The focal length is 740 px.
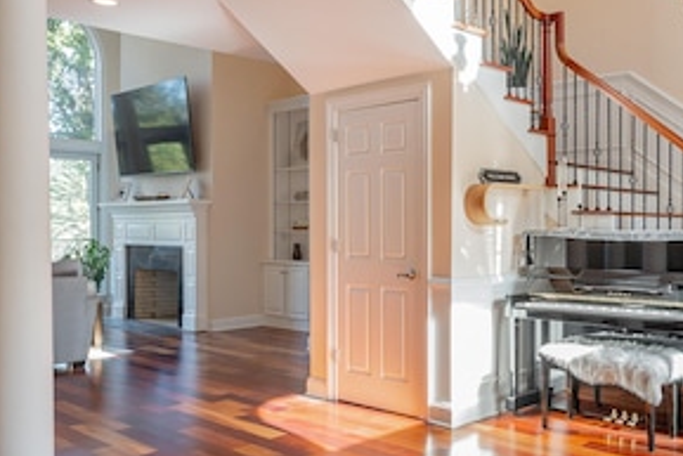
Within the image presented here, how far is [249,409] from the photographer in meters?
5.13

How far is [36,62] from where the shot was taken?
3105mm

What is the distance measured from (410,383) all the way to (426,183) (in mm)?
1292

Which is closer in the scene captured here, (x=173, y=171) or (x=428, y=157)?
(x=428, y=157)

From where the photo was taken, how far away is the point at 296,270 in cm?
900

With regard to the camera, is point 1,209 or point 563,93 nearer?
point 1,209

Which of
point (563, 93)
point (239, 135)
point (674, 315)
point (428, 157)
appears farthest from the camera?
point (239, 135)

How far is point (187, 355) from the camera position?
7430 millimetres

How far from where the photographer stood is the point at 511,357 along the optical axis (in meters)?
4.77

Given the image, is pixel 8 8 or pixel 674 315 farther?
pixel 674 315

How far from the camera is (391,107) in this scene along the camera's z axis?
4.89 meters

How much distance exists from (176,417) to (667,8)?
184 inches

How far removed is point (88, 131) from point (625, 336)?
29.2 ft

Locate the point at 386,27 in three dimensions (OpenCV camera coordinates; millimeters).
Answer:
(279, -1154, 4333)

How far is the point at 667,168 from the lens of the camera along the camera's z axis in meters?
5.26

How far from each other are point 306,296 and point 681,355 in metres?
5.54

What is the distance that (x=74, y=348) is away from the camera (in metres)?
6.78

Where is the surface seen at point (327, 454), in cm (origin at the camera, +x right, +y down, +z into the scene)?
(-6, 122, 403)

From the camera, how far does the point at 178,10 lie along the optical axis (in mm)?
5248

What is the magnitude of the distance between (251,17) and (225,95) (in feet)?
14.5

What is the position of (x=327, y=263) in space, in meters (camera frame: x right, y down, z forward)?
(-0.07, 0.26, 5.36)

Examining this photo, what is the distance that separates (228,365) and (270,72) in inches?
165

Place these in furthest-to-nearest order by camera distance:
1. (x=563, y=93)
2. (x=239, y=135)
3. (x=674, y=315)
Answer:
(x=239, y=135), (x=563, y=93), (x=674, y=315)
